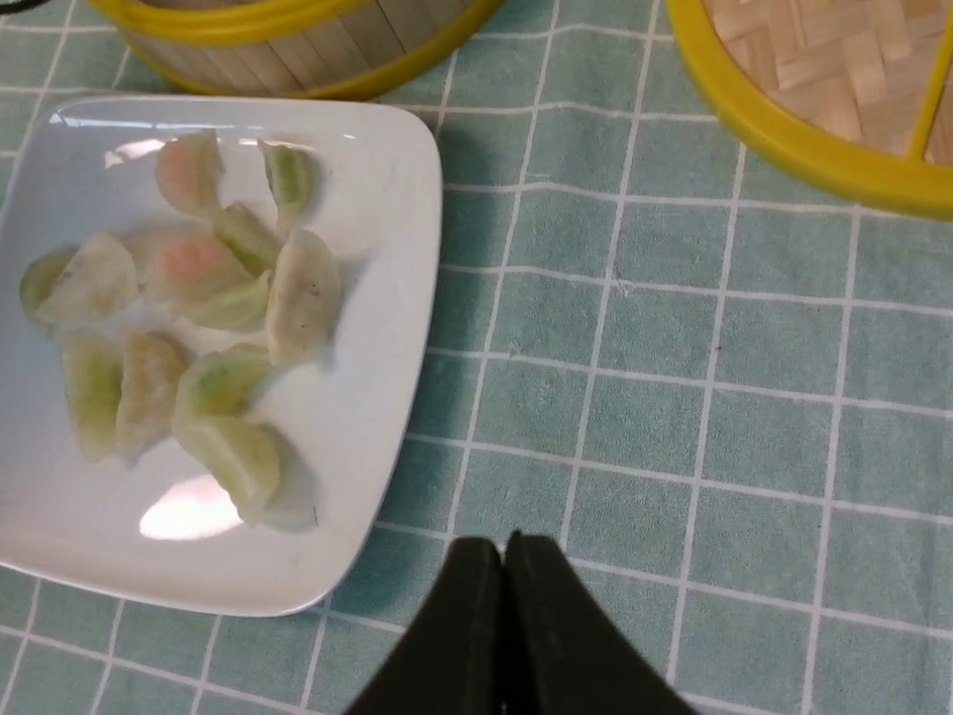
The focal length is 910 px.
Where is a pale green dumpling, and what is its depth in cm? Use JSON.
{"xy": [90, 354], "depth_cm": 43.5}
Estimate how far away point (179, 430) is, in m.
0.406
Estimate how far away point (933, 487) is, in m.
0.337
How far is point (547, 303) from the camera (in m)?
0.399
